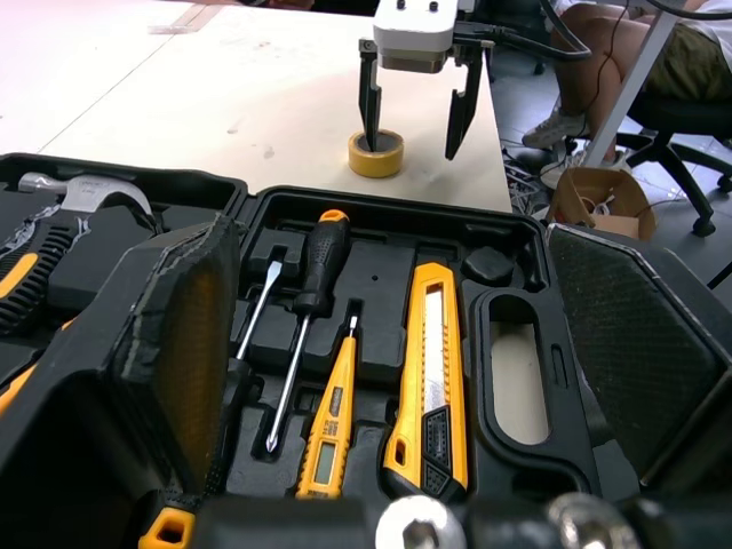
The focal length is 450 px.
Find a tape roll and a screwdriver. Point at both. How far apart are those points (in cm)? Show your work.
Tape roll: at (382, 162), depth: about 36.9 cm
Screwdriver: at (326, 452), depth: about 19.5 cm
Offset across the image: about 17.2 cm
Depth offset = 36.9 - 19.5 = 17.4 cm
Distance = sqrt(offset across the image^2 + depth offset^2) = sqrt(17.2^2 + 17.4^2) = 24.5 cm
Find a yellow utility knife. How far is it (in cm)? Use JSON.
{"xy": [426, 458], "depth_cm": 19.0}
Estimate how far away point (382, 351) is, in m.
0.227
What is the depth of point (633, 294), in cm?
7.0
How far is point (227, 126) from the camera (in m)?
0.430
